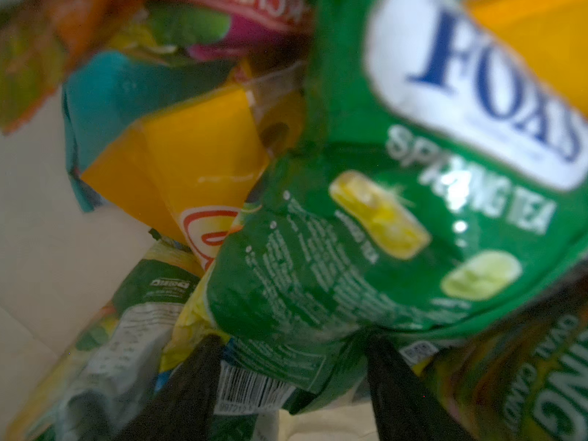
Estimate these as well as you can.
Find an orange-yellow packet and give the pixel. Answer: (x=201, y=164)
Pick the farther one: pixel (x=248, y=333) or the green packet at pixel (x=392, y=236). Answer: pixel (x=248, y=333)
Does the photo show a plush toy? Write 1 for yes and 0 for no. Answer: 0
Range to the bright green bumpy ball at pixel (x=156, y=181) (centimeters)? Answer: The camera can't see the bright green bumpy ball from here.
